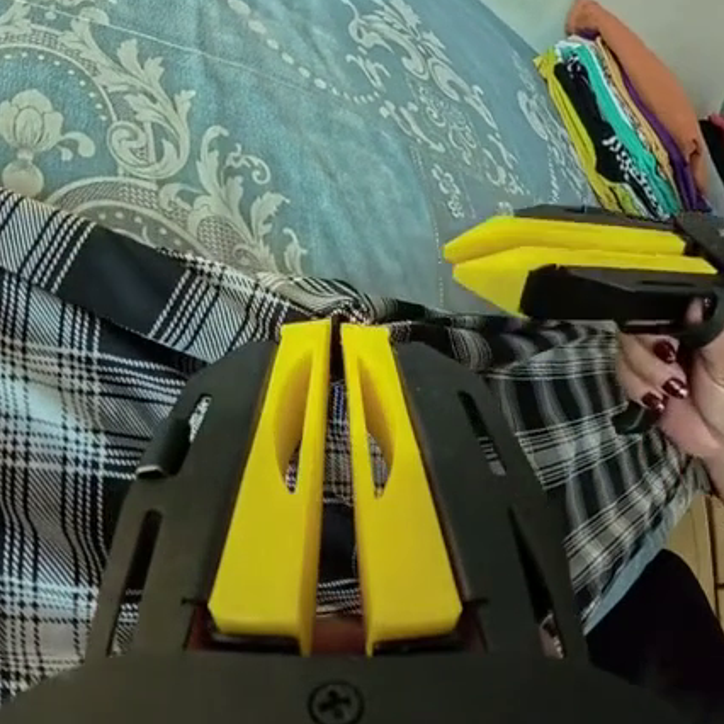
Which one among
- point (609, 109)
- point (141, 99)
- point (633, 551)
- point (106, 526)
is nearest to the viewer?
point (106, 526)

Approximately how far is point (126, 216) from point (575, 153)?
85.4 cm

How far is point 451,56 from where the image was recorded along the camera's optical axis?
1.768ft

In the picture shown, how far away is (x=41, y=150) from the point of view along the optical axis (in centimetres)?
17.6

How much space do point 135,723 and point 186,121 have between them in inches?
10.79

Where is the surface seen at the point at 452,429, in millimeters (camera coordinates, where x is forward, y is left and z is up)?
(94, -18, -13)

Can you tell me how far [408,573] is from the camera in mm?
69

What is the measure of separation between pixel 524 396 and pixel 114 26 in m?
0.38

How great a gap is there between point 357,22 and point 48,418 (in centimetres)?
45.4

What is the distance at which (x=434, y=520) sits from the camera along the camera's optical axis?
7.7 centimetres

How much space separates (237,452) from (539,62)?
1.08 meters

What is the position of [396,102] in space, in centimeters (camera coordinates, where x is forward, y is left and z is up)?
(40.2, -3.4, 23.7)

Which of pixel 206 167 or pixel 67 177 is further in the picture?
pixel 206 167

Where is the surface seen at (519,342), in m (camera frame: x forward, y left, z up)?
(0.375, -0.127, 0.015)

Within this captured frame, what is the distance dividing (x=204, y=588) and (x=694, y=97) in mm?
1597

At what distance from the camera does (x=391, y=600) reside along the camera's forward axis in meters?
0.07

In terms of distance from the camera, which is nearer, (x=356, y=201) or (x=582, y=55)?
(x=356, y=201)

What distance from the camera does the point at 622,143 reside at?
2.512 ft

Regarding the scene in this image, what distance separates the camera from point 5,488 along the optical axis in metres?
0.13

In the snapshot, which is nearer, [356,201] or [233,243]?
[233,243]

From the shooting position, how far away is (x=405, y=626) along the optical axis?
0.207 ft

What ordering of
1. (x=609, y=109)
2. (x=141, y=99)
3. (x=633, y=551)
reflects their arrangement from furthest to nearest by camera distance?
(x=609, y=109) → (x=633, y=551) → (x=141, y=99)

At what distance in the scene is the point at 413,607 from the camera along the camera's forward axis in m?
0.07
